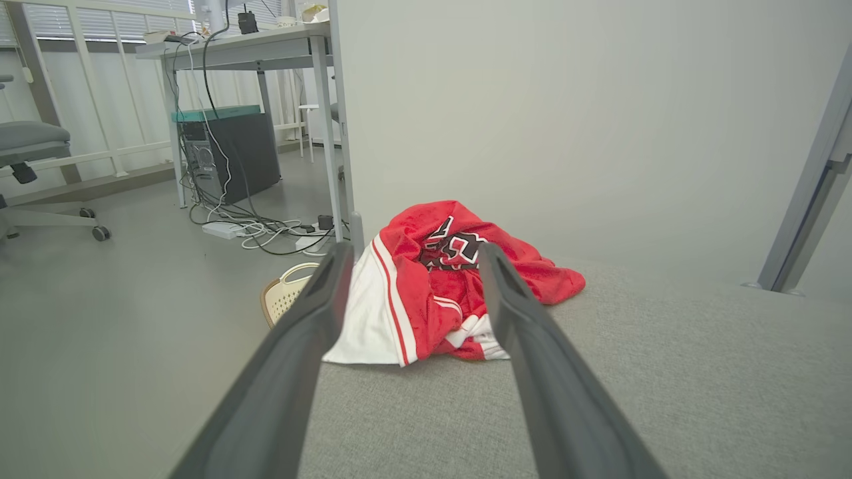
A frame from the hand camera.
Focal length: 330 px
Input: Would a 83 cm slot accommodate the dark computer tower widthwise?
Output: yes
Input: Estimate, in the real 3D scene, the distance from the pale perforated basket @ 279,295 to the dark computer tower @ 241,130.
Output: About 130.8 cm.
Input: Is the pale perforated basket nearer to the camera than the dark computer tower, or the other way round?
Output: The nearer one is the pale perforated basket.
